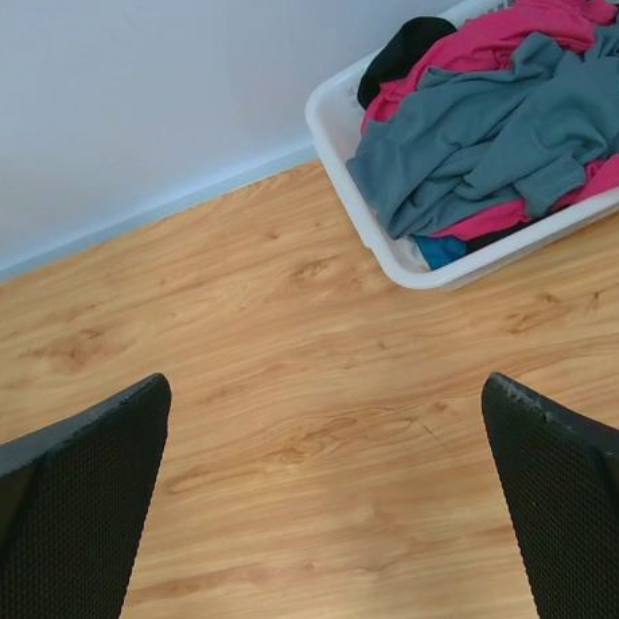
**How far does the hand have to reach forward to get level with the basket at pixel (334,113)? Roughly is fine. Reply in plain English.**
Around 42 centimeters to go.

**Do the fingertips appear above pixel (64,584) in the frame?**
Yes.

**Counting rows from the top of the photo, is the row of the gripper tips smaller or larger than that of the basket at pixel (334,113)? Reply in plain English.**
The row number is larger for the gripper tips.

